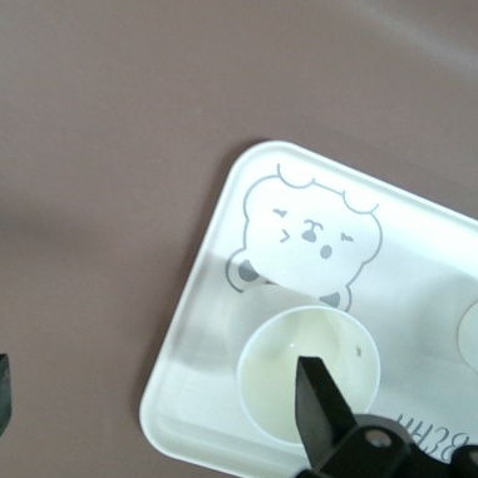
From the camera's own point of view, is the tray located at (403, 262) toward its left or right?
right
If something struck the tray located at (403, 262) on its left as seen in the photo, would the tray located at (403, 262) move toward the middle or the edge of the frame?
the edge
